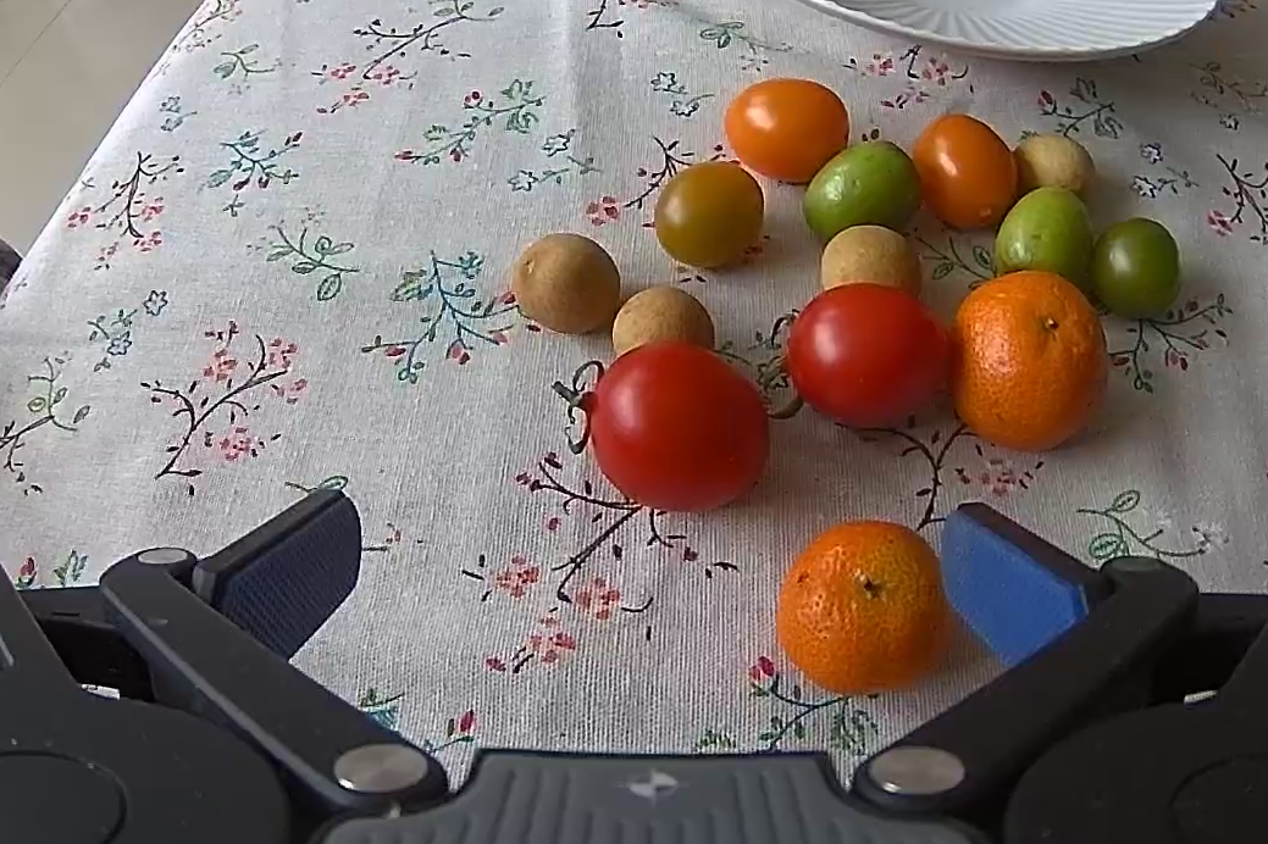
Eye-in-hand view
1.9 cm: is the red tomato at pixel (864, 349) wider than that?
Yes.
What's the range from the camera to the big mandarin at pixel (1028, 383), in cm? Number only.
19.1
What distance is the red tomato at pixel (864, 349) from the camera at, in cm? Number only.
19.9
